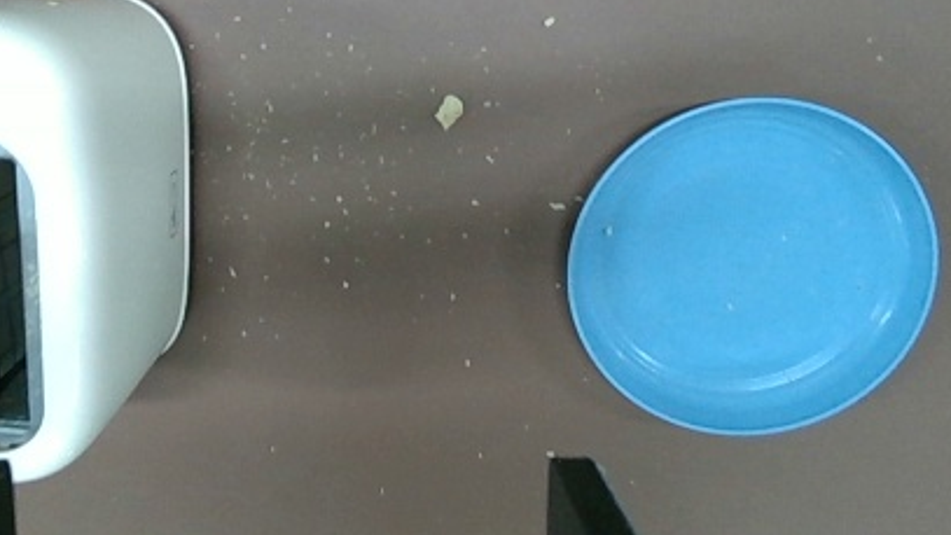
Question: What's nearer the camera in this picture, the white toaster near 36,101 or the blue plate near 751,260? Format: JSON
Answer: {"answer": "white toaster"}

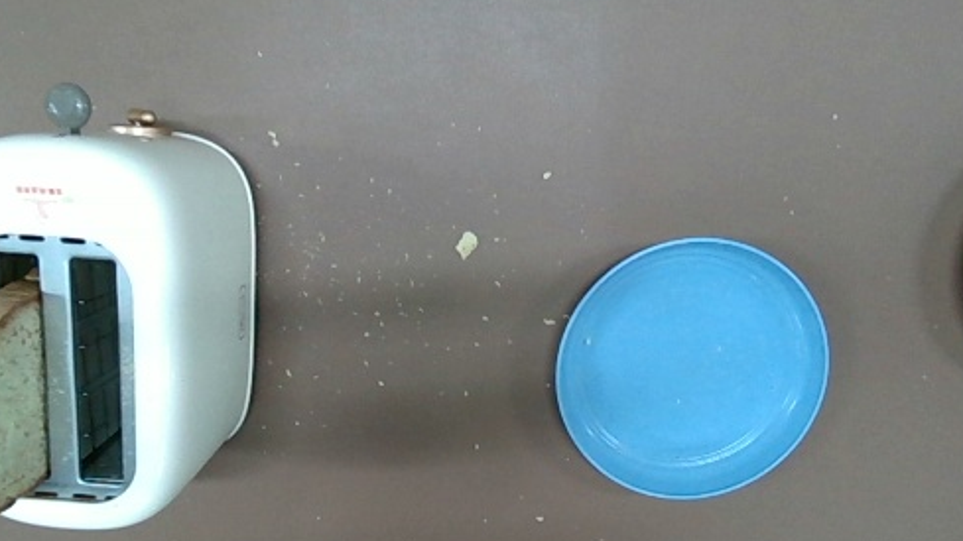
Question: What's nearer the camera in this picture, the blue plate near 692,372 or the white toaster near 130,217? Format: JSON
Answer: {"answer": "white toaster"}

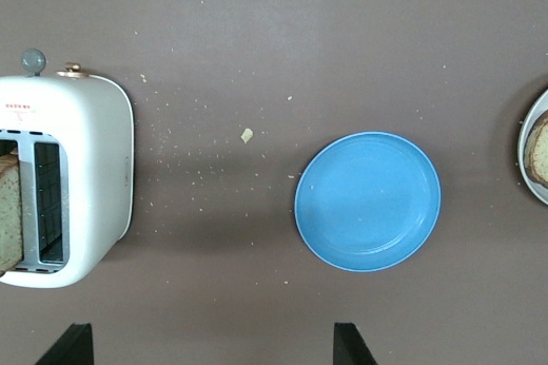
Question: What's nearer the camera in this picture, the white toaster near 66,120 or the blue plate near 369,189? Format: JSON
Answer: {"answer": "white toaster"}

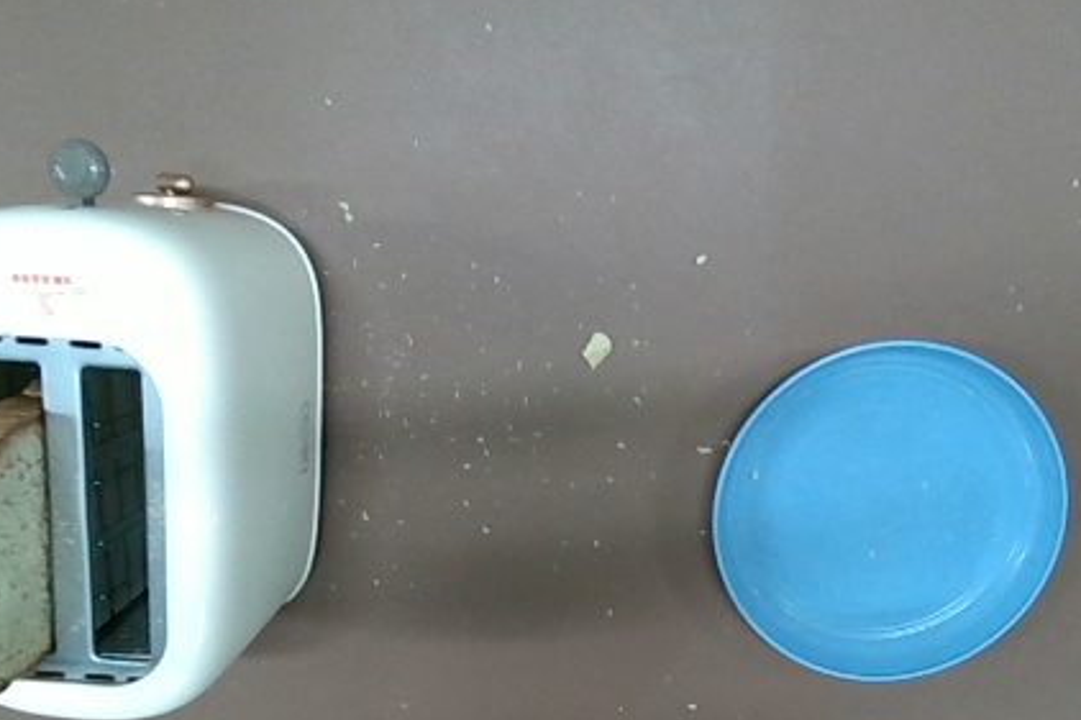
Question: What's nearer the camera in this picture, the white toaster near 160,316 or the blue plate near 890,513? Format: JSON
Answer: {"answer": "white toaster"}

